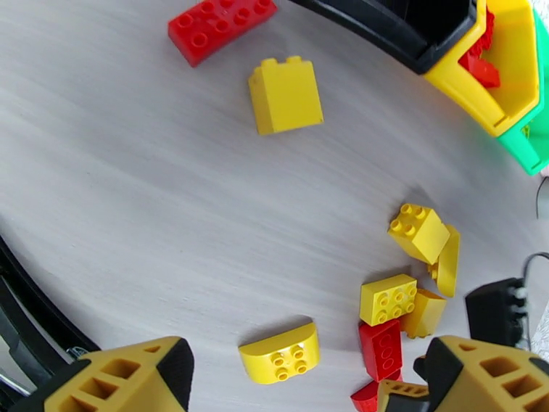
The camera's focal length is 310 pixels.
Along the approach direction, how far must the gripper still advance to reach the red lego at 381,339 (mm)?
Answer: 109 millimetres ahead.
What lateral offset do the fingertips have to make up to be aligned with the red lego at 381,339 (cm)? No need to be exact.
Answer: That's 7 centimetres to the right.
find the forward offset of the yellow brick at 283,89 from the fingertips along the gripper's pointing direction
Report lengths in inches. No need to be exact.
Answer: That'd be 5 inches.
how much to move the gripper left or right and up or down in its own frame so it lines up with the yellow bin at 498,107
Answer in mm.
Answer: Go 185 millimetres to the right and 71 millimetres up.
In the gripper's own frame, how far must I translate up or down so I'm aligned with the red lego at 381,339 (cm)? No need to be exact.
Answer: The up/down offset of the red lego at 381,339 from the tool axis, in the end effector's frame, is 12 centimetres down.
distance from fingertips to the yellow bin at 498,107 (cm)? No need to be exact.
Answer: Estimated at 27 centimetres.
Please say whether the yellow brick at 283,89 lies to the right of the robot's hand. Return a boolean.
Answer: False
